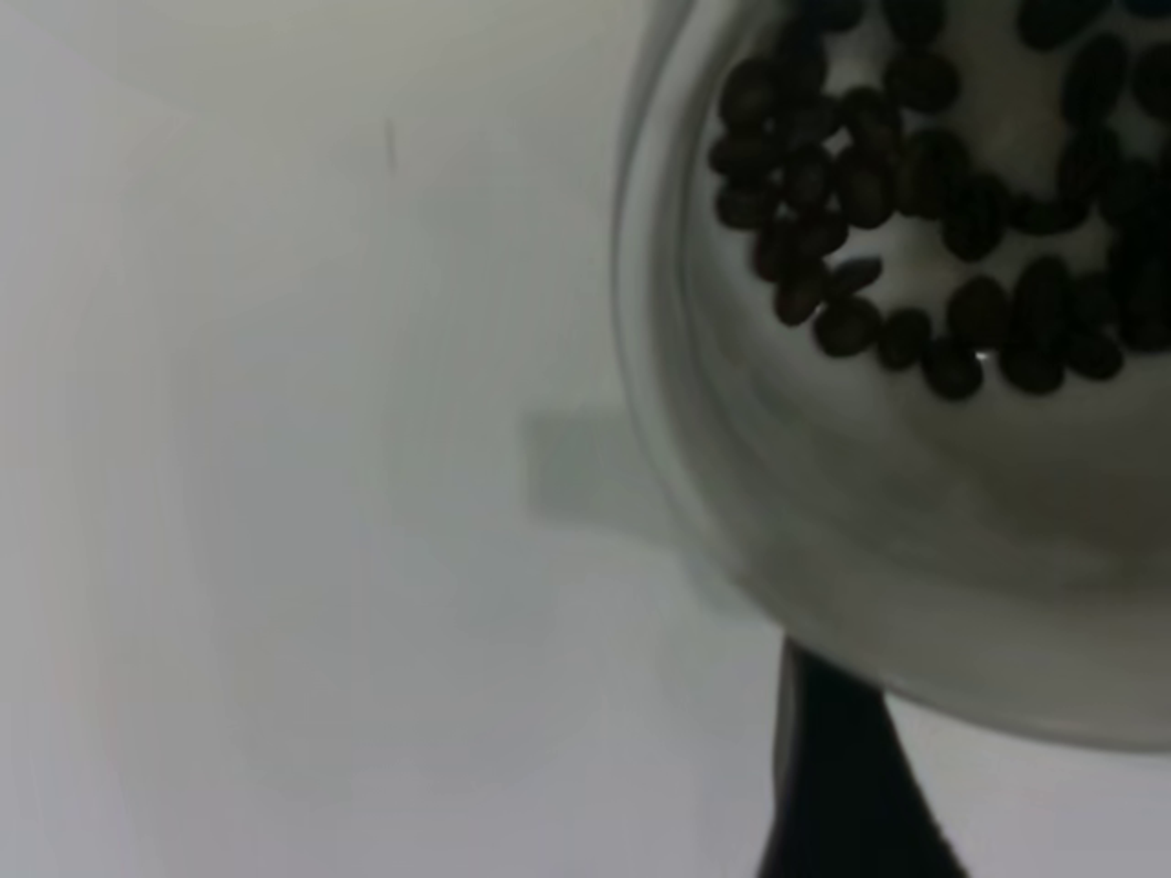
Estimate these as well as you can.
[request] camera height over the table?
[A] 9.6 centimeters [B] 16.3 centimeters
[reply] [B]
